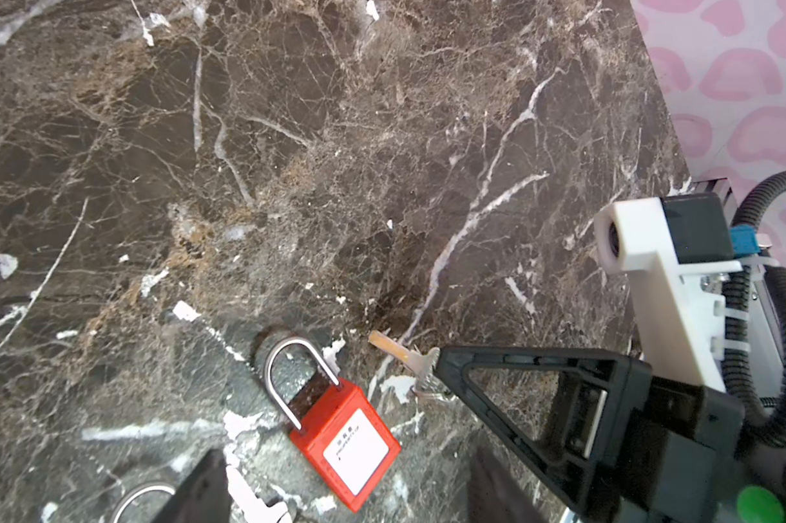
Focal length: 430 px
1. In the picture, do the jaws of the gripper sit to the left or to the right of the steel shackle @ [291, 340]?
Right
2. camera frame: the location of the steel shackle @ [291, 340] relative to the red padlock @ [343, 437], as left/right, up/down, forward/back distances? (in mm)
25 millimeters left, 45 millimeters up, 1 millimeter back
